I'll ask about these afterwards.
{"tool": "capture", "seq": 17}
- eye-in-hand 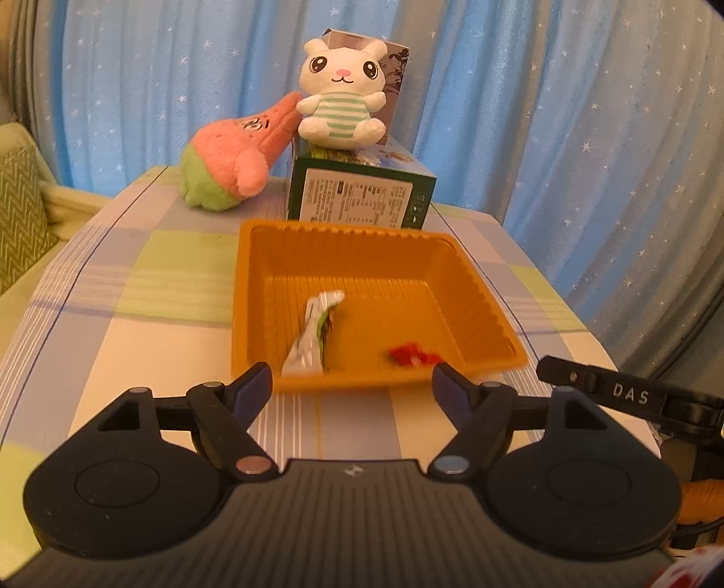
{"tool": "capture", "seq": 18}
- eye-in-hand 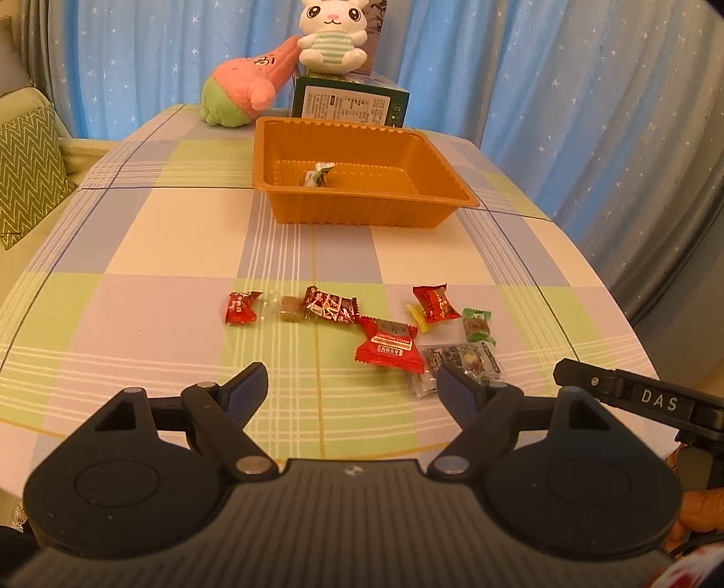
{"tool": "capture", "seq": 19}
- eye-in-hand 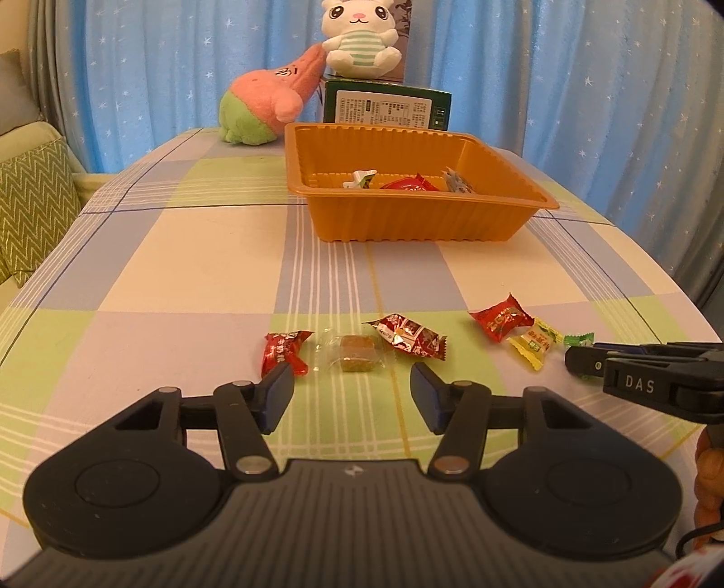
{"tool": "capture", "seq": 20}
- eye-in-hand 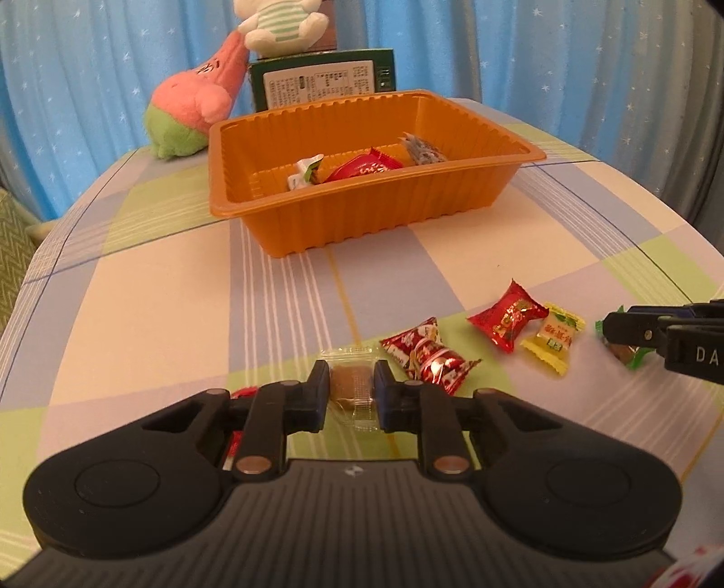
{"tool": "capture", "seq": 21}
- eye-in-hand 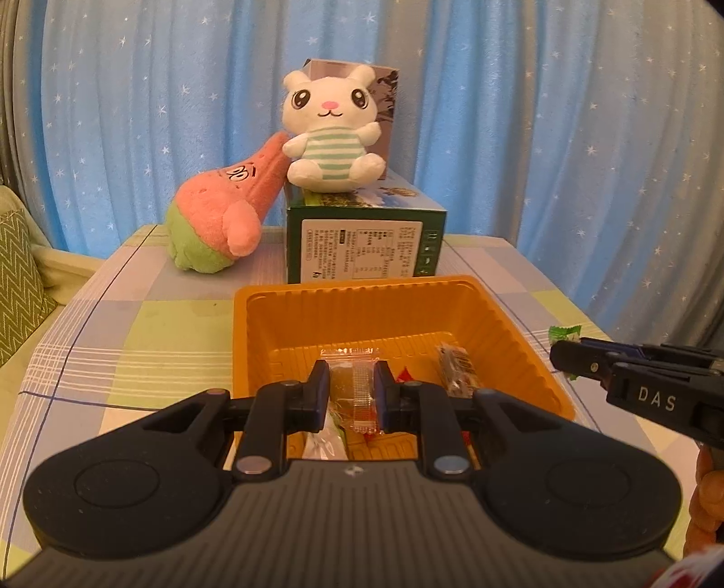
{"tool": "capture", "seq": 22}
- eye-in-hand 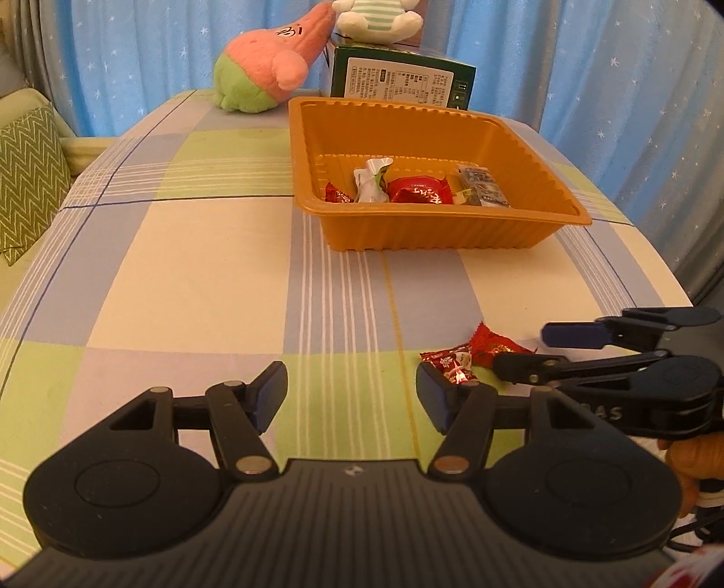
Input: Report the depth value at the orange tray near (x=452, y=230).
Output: Approximately 26.3 centimeters
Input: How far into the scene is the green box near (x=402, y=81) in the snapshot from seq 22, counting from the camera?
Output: Approximately 40.0 centimeters
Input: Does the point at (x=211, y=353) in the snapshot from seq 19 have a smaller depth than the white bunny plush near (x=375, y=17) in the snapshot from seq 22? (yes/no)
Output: Yes
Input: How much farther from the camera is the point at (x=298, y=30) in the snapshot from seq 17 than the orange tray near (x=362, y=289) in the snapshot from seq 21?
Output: 25.2 centimeters
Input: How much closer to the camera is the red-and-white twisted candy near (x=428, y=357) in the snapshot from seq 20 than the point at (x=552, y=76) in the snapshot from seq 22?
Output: 43.0 centimeters
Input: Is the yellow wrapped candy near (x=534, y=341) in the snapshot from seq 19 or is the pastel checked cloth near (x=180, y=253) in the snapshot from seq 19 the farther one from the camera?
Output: The pastel checked cloth
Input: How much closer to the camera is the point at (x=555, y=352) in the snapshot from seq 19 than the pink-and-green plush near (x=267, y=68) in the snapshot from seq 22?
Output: 18.3 centimeters
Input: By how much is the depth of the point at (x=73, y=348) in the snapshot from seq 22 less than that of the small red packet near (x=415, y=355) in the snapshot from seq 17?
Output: 16.4 centimeters
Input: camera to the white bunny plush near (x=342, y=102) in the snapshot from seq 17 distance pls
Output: Approximately 40.9 centimeters
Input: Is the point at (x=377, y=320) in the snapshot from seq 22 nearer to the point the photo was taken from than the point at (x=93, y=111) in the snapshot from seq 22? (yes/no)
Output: Yes
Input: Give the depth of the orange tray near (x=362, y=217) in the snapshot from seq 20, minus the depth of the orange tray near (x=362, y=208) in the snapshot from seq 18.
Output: -13.8 centimeters
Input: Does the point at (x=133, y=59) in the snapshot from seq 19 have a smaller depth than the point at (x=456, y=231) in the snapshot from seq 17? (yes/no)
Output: No
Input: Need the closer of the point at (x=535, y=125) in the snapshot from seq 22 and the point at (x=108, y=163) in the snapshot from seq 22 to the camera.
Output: The point at (x=108, y=163) in the snapshot from seq 22
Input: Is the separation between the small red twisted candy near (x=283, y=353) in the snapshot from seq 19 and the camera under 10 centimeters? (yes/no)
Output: No
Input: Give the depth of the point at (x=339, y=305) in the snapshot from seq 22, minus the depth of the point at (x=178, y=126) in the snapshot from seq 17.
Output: -51.0 centimeters
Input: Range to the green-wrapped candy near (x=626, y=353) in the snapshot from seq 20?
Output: Approximately 15.5 centimeters
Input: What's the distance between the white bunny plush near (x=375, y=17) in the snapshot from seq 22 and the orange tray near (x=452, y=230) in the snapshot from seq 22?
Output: Approximately 33.2 centimeters
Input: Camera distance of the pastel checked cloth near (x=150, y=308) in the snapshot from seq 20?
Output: Approximately 21.9 centimeters
